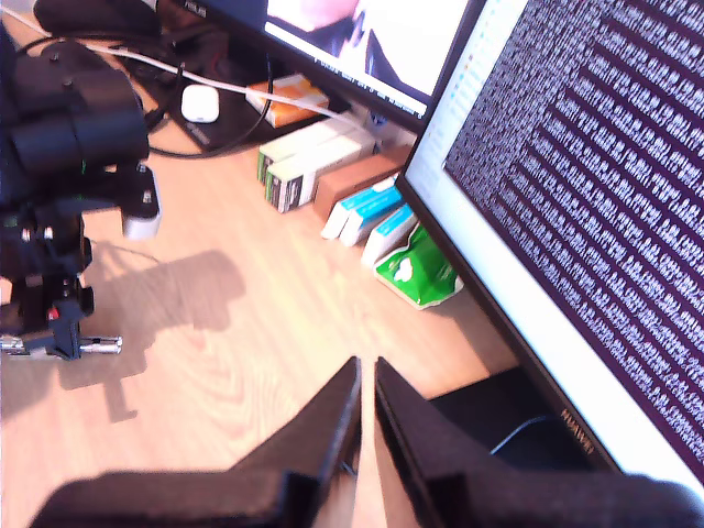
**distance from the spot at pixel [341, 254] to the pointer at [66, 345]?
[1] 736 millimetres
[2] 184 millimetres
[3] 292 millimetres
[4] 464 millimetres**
3

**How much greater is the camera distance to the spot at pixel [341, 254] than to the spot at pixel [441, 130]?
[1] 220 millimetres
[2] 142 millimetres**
2

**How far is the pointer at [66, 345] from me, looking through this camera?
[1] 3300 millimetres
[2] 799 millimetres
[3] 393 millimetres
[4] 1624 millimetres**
3

